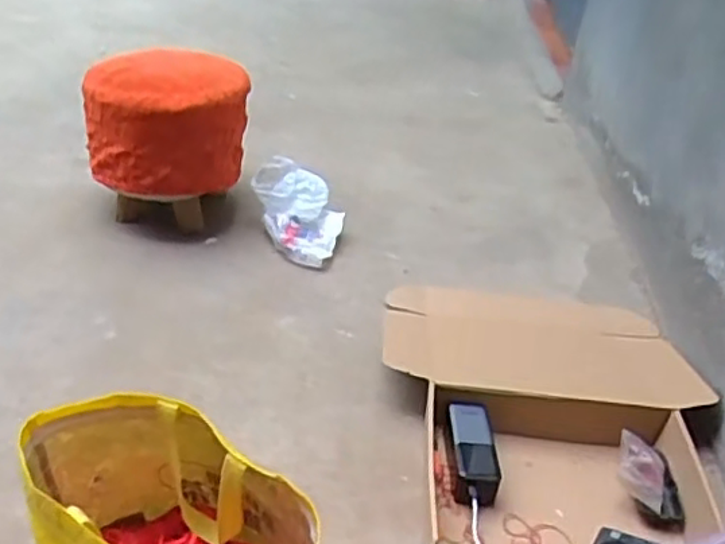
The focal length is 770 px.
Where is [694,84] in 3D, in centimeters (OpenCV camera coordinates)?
(49.2, -28.0, 116.2)

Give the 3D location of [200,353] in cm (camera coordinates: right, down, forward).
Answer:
(-24.2, 12.1, 113.1)

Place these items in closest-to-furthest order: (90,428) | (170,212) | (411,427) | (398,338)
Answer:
(90,428), (411,427), (398,338), (170,212)

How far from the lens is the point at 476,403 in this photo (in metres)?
1.059

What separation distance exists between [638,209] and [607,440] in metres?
0.461

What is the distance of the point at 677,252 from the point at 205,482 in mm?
792

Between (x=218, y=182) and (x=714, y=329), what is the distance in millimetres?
850

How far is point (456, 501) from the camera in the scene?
97.3 cm

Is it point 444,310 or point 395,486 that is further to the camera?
point 444,310

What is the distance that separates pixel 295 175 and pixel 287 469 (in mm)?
595

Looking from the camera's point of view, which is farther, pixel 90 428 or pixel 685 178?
pixel 685 178

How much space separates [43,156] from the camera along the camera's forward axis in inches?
60.84

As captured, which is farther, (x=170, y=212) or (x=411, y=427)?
(x=170, y=212)

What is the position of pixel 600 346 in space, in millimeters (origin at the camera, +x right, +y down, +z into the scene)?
(372, 116, 1236)

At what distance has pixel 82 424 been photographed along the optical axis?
0.741 metres

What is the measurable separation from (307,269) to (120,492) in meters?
0.617

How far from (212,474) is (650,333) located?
0.754m

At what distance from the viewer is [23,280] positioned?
48.80 inches

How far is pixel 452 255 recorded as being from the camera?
1.435m

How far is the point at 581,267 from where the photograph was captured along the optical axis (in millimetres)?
1429

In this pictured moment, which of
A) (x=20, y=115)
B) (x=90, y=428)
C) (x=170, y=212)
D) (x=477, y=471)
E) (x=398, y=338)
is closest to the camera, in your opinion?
(x=90, y=428)

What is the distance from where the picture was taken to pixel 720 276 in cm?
107.0

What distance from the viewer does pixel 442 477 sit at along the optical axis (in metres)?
1.019
